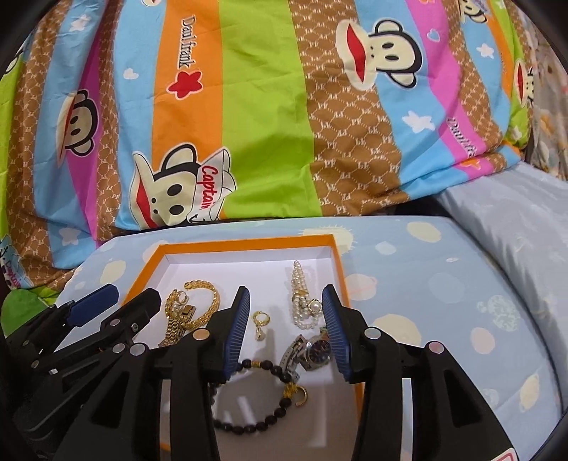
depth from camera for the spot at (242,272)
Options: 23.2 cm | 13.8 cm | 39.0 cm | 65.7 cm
23.2 cm

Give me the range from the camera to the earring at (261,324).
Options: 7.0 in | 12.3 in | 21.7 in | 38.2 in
7.0 in

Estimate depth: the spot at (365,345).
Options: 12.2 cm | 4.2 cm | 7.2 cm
7.2 cm

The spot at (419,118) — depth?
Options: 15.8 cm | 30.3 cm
30.3 cm

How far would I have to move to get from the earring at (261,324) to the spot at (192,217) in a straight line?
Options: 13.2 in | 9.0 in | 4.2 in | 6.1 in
9.0 in

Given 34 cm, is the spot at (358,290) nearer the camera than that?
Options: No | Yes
Yes

